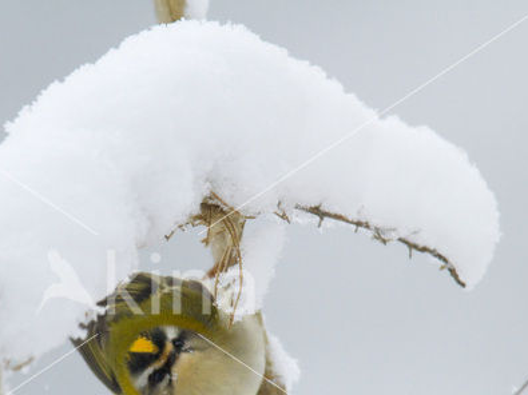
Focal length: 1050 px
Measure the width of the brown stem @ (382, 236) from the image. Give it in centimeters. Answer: 0.4 centimeters.
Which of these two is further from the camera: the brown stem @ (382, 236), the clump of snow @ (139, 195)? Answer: The brown stem.
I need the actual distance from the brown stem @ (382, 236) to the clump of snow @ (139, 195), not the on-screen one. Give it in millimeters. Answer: 75 millimeters.
